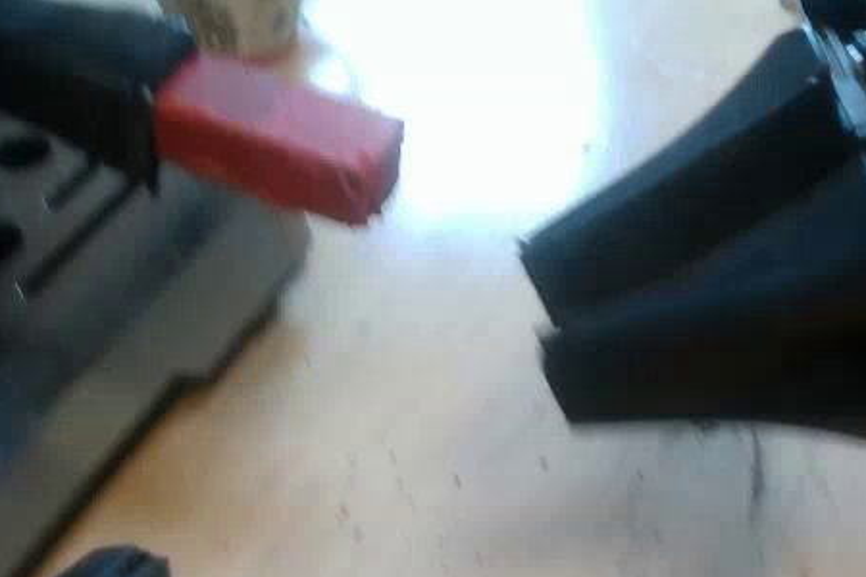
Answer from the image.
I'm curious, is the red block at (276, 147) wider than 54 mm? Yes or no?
no
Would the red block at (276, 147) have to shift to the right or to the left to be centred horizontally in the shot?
right
